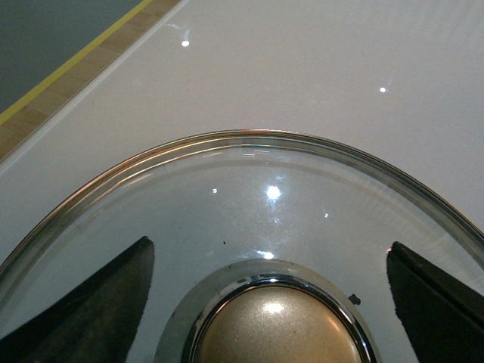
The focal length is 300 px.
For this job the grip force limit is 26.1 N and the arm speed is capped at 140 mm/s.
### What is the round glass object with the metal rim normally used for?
It is used to cover a pot or pan during cooking.

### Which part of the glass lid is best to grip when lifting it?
The knob in the middle

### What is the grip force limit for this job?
The grip force limit is 26.1 N.

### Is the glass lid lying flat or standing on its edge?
Lying flat

### What is the current distance between the fingertips and the knob at x=280, y=333?
28 millimeters

